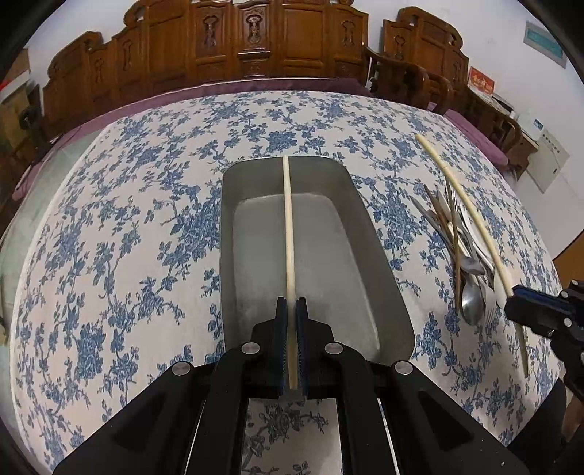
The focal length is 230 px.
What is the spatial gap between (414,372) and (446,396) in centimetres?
1.6

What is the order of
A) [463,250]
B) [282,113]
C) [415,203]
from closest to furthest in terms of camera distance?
[463,250] → [415,203] → [282,113]

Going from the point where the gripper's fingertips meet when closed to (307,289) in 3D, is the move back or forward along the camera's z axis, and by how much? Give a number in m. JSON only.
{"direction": "forward", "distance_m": 0.068}

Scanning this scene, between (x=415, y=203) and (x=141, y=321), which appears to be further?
(x=415, y=203)

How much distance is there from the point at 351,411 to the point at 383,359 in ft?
0.449

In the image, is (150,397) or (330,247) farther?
(330,247)

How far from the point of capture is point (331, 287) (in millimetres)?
201

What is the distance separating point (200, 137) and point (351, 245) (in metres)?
0.310

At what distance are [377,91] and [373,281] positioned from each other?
1038mm

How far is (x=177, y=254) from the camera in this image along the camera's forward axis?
21.1cm

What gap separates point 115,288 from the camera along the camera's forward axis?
0.183 metres

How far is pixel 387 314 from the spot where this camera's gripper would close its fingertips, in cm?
8.7

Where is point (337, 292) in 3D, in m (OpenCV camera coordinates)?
(0.041, 0.040, 0.198)

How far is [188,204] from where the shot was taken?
0.815 feet

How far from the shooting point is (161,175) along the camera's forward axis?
27.7 cm

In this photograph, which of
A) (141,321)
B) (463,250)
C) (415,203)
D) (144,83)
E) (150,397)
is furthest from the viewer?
(144,83)

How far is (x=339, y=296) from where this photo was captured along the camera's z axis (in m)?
0.197

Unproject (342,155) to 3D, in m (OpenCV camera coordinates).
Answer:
(0.078, -0.144, 0.319)

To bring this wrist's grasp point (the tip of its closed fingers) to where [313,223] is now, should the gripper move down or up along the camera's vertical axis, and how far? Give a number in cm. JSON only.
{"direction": "up", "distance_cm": 6.2}

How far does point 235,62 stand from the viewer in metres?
0.806

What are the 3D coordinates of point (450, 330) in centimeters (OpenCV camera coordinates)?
(16.5, 8.5, 18.0)

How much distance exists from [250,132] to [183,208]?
18.8 centimetres

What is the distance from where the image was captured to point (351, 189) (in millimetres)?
207

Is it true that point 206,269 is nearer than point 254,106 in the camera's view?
Yes

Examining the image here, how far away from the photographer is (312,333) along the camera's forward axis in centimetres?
9.1

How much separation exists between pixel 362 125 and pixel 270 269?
35.9 centimetres

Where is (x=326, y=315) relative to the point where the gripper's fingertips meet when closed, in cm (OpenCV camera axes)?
(3.0, 2.3, 5.7)
